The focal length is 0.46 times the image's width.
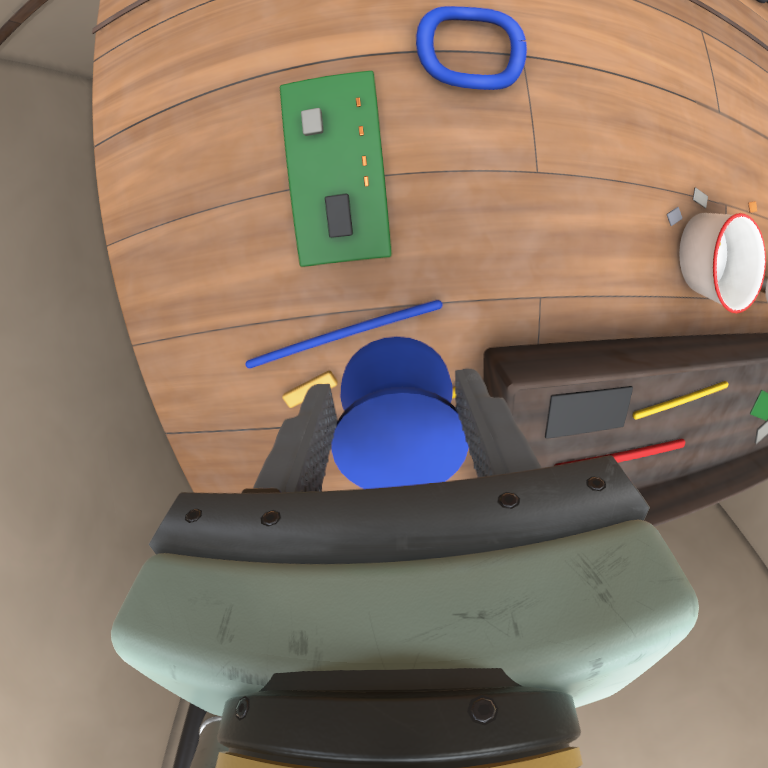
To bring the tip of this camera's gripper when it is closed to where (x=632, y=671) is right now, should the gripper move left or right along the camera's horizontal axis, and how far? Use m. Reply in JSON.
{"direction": "right", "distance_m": 0.040}

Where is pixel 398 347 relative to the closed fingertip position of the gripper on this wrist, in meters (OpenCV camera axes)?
(0.003, -0.025, 0.031)

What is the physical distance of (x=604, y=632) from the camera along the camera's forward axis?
0.037 m

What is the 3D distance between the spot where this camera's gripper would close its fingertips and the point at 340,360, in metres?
0.218

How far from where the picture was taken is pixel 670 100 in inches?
8.58

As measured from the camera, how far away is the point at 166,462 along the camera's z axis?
4.284 feet

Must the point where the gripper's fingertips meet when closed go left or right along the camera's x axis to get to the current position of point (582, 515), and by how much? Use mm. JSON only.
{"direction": "right", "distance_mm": 34}

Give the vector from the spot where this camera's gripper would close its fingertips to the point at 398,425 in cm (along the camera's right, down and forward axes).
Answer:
(0.2, 1.4, 0.0)

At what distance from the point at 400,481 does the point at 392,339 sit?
0.261ft

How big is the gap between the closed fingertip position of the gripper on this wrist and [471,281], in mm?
217

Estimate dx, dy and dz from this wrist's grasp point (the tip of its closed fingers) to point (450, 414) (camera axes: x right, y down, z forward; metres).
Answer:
(0.026, 0.009, -0.003)

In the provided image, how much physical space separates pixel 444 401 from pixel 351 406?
0.042 metres

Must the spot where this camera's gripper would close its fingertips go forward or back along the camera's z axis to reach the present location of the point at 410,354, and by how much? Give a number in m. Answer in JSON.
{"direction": "forward", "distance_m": 0.030}

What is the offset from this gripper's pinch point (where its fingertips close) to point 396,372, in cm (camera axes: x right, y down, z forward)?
(0.2, -1.1, 2.4)

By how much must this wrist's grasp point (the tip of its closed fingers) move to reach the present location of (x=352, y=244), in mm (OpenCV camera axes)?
(-34, -136, 151)

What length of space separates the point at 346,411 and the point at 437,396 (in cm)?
4.2

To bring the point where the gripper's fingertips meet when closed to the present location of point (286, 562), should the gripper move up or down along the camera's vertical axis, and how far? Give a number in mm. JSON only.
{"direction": "down", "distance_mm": 30}

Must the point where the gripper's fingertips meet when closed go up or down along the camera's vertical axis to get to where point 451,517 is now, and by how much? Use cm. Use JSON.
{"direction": "down", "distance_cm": 2.1}

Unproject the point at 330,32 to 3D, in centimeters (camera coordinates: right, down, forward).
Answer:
(-5.1, -33.7, 21.9)

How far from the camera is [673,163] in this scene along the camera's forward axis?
25.5cm
